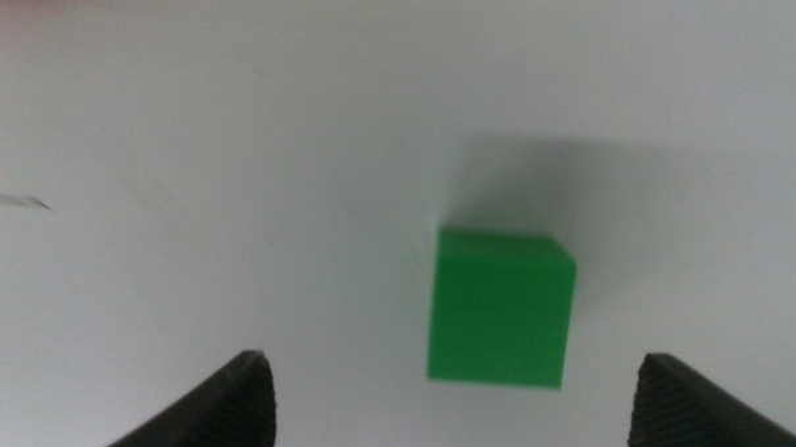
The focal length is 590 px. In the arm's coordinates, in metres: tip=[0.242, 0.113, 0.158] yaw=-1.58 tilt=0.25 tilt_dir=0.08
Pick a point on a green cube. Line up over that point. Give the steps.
Green cube: pixel (501, 308)
Spot straight below the gripper: (443, 312)
Gap right in the picture ≈ 0.019 m
Gap up in the picture ≈ 0.001 m
Picture right, in the arm's axes = (cos(yaw), sin(yaw)) = (cos(-1.58), sin(-1.58)) = (-0.009, -1.000)
Picture up, in the arm's axes = (-sin(yaw), cos(yaw)) = (1.000, -0.009)
Move = gap right · picture right + gap up · picture up = 0.019 · (-0.009, -1.000) + 0.001 · (1.000, -0.009) = (0.001, -0.019) m
New position = tip + move = (0.242, 0.113) + (0.001, -0.019) = (0.243, 0.094) m
Distance to move = √(0.001² + (-0.019)²) = 0.019 m
Lined up before the move (within 0.02 m)? 0.019 < 0.02, so yes
